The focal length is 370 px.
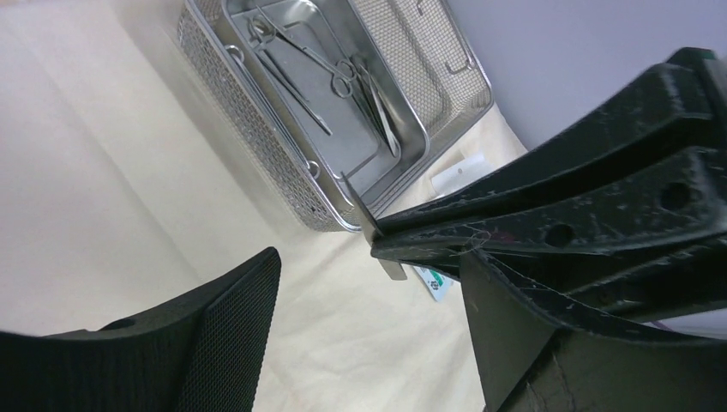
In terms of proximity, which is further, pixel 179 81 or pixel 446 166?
pixel 446 166

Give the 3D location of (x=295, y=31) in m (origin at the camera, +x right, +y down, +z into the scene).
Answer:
(-0.083, -0.194, 0.410)

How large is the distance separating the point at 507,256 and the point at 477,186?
1.14 inches

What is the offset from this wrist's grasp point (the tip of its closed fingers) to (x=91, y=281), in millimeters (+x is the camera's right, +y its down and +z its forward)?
(-199, 35, 113)

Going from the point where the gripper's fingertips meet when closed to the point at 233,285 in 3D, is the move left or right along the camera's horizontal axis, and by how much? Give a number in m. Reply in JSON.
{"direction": "left", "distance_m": 0.037}

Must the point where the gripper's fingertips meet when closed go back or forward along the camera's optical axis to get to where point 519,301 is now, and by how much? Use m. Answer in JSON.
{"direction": "back", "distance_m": 0.061}

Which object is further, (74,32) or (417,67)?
(417,67)

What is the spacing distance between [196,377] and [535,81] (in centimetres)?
71.3

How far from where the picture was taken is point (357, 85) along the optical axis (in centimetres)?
45.6

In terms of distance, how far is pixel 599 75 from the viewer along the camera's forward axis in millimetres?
593

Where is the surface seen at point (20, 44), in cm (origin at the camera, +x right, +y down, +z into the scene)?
(-25.0, -11.6, 26.3)

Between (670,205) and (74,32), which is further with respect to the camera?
(74,32)

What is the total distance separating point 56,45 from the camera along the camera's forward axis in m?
0.276

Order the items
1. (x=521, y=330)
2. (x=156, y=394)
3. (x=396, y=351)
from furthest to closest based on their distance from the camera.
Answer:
(x=396, y=351)
(x=521, y=330)
(x=156, y=394)

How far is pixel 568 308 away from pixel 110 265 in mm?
303

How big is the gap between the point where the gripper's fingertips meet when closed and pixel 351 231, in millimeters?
182

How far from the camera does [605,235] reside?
107 mm

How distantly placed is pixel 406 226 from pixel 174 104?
26.5 centimetres

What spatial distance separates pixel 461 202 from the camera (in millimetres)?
146

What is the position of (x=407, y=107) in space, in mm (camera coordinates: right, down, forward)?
(46, -119, 447)

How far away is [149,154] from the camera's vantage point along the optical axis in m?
0.301

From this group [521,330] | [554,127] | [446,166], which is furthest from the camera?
[554,127]

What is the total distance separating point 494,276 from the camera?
0.106m

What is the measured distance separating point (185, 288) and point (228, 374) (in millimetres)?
236

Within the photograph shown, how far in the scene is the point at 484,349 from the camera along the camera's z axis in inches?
4.53

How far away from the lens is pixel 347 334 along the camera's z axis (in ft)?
1.261

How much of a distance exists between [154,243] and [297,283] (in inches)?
5.14
